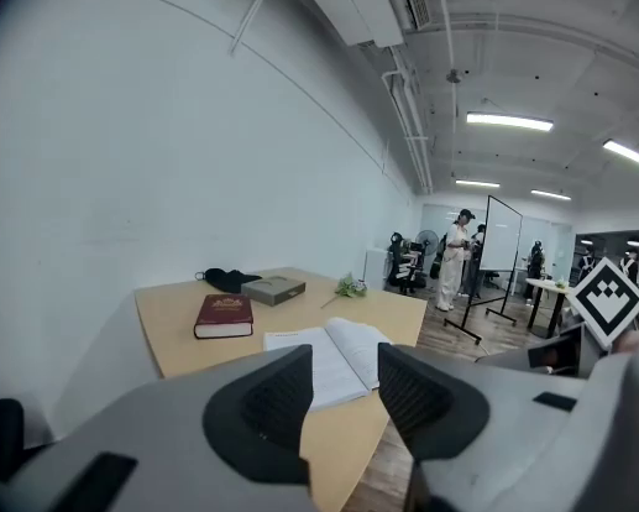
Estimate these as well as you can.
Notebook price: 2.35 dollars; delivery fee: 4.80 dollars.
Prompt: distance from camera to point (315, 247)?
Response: 171.8 centimetres.

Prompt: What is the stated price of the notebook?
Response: 2.35 dollars

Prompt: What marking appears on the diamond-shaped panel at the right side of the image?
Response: A black-and-white blocky, pixel-like pattern

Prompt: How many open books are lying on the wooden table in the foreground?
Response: There is one open book on the table.

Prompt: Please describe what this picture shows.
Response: A gripper is positioned over a light wooden table holding several items, including books and a small flower sprig, in a white-walled room where people are visible in the background.

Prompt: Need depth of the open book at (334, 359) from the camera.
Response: 40.9 centimetres.

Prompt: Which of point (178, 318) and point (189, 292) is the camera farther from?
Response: Point (189, 292).

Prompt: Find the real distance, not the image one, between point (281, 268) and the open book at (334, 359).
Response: 102.5 centimetres.

